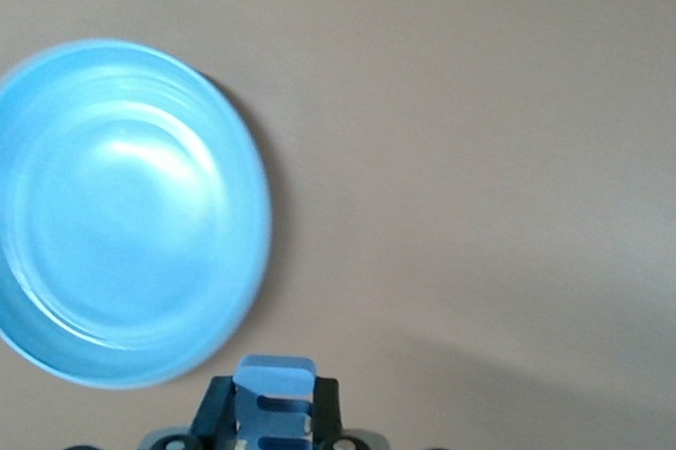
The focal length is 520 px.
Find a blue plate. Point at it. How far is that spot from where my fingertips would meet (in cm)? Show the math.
Where the fingertips would meet: at (272, 427), depth ~ 16.4 cm
Blue plate: at (111, 208), depth ~ 31.5 cm
Forward = object depth - fingertip depth = 31.5 - 16.4 = 15.1 cm
Right of the fingertips ~ -10.8 cm
Down from the fingertips ~ -7.6 cm
Distance = sqrt(forward**2 + right**2 + down**2) = sqrt(15.1**2 + (-10.8)**2 + (-7.6)**2) = 20.1 cm
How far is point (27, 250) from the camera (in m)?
0.326
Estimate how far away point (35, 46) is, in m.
0.327
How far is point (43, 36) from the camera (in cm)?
32.5
